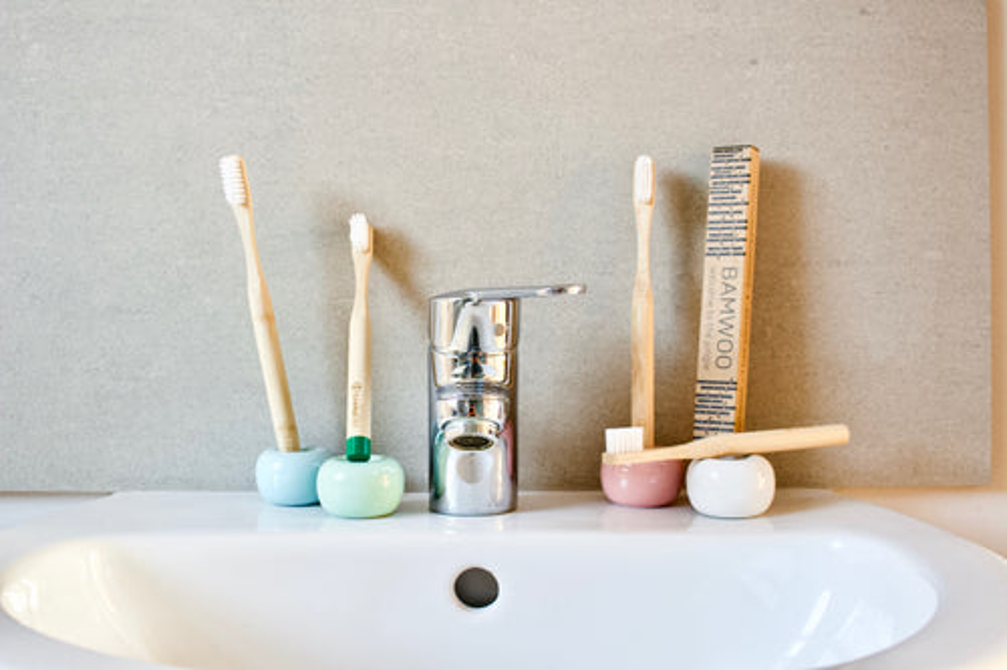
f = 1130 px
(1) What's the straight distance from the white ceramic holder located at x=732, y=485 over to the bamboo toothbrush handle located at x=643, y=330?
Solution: 10.2 cm
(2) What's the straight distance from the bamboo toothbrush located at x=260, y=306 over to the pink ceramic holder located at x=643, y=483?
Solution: 24.3 cm
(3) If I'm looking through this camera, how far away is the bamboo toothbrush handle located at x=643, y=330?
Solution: 65.2 cm
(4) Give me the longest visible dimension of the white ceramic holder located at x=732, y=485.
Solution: 4.8 cm
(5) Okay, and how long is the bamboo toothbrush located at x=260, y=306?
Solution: 17.5 cm
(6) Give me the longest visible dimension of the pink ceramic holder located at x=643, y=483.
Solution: 4.5 cm
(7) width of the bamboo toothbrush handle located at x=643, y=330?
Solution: 1.3 cm
